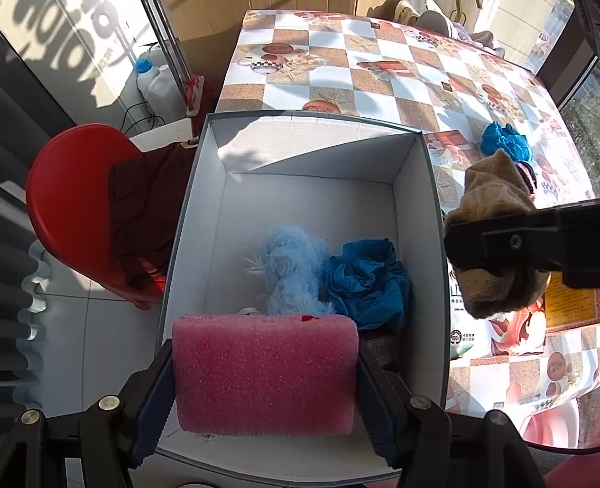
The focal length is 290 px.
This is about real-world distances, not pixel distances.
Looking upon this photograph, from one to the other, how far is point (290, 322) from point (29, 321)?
1175mm

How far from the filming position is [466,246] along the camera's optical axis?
0.106 m

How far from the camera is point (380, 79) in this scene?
416 mm

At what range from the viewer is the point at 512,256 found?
0.276ft

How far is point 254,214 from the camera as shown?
31.7 centimetres

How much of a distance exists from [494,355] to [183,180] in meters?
0.640

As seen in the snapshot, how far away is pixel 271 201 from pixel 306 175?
0.053 meters

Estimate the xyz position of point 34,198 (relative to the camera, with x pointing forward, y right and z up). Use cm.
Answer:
(34.6, -45.4, 9.5)

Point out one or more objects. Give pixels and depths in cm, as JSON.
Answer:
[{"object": "crumpled blue cloth", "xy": [371, 279], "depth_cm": 24.0}, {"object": "pink sponge", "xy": [263, 374], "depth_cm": 9.5}, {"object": "open white box", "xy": [314, 198], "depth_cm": 32.7}, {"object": "red stool", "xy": [76, 202], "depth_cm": 44.2}, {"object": "checked table", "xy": [367, 74], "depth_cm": 41.9}]

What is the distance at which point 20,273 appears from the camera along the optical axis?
68.8 centimetres

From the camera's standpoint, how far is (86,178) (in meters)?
0.462

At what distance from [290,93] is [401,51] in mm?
272

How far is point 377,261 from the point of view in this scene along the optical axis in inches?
10.85

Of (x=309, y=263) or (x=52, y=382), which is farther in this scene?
(x=52, y=382)

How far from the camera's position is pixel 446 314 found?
0.620ft

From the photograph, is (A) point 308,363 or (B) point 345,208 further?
(B) point 345,208

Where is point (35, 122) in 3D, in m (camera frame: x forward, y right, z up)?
(0.648, -0.912, 0.473)

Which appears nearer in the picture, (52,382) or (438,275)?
(438,275)
